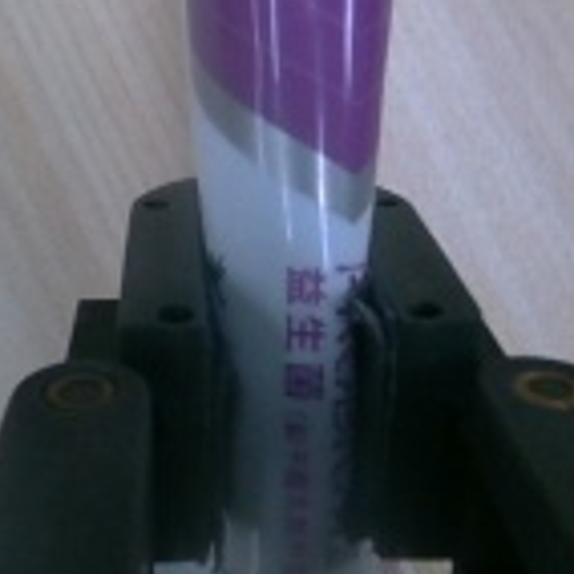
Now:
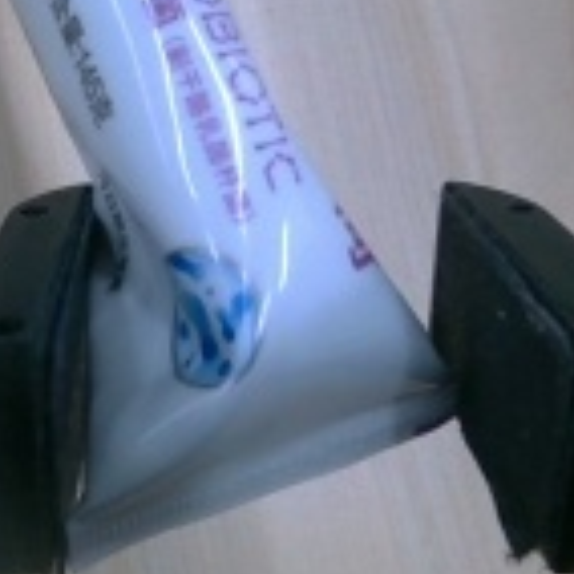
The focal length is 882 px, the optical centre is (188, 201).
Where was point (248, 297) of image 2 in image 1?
moved
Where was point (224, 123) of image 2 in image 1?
moved
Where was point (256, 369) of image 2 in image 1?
moved
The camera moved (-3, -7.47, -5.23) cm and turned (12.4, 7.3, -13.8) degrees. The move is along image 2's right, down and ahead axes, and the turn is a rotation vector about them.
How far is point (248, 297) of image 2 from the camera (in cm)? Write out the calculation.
Same point in image 1: it moved, so can't triangulate
Depth: about 8.5 cm
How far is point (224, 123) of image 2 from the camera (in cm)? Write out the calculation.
Same point in image 1: it moved, so can't triangulate
Depth: about 8.6 cm
